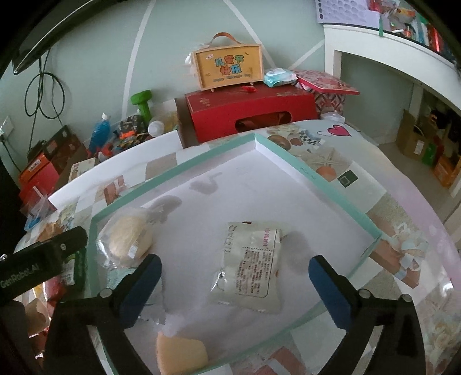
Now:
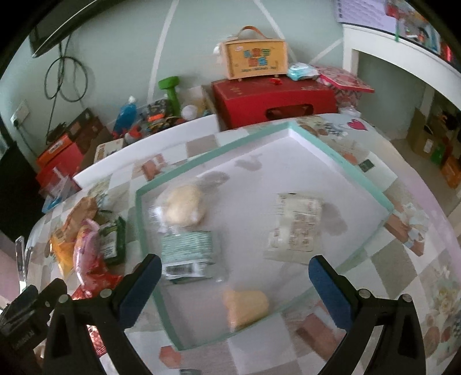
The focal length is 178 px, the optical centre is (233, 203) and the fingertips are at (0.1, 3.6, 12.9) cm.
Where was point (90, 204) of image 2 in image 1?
[54, 230]
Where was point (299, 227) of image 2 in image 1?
[249, 268]
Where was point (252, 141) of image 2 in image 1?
[212, 158]
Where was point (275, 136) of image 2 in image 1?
[238, 150]
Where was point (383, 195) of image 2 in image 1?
[366, 217]
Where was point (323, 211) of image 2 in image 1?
[284, 245]
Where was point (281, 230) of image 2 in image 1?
[227, 271]
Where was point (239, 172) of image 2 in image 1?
[193, 196]
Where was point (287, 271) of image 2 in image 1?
[236, 318]
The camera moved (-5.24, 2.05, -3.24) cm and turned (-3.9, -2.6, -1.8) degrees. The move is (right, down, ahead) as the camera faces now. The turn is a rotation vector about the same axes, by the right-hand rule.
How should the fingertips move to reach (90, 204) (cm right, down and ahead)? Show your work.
Match in image 1: (54, 230)
Lens distortion: too large to triangulate
Depth ≈ 22.2 cm
Right of the camera ≈ -23.6 cm
Down from the camera ≈ 0.2 cm
Offset = (right, down, depth) − fingertips = (-23.6, 0.2, 22.2) − (0.1, 3.6, 12.9) = (-23.7, -3.4, 9.3) cm
Would closing now pinch that exact spot? no
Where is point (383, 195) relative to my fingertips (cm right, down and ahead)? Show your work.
Match in image 1: (366, 217)
Lens distortion: too large to triangulate
Depth ≈ 17.0 cm
Right of the camera ≈ 19.4 cm
Down from the camera ≈ -1.1 cm
Offset = (right, down, depth) − fingertips = (19.4, -1.1, 17.0) − (0.1, 3.6, 12.9) = (19.3, -4.7, 4.1) cm
Would closing now pinch that exact spot? no
